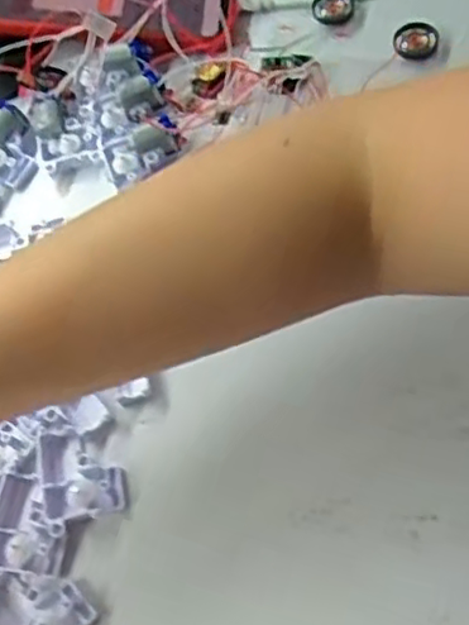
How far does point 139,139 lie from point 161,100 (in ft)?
0.12

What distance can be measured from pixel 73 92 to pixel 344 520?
0.999ft

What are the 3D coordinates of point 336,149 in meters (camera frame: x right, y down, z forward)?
(0.036, -0.055, 0.261)

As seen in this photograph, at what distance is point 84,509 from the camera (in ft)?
1.11

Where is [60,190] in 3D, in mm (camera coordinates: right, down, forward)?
(-103, -71, 456)

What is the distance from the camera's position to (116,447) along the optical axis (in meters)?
0.36

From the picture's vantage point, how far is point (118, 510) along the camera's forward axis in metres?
0.34

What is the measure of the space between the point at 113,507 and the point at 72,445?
0.126ft

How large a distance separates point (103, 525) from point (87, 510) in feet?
0.04

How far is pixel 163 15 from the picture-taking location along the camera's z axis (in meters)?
0.46

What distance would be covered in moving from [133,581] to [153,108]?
270mm

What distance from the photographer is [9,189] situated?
45.1cm

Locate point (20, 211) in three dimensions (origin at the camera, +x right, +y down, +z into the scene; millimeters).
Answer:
(-125, -58, 453)

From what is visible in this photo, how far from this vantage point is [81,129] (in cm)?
45.4

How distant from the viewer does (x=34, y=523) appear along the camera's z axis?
1.123 ft

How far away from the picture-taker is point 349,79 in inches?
17.50

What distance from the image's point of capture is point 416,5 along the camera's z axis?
464 mm

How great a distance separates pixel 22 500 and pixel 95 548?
4.2cm
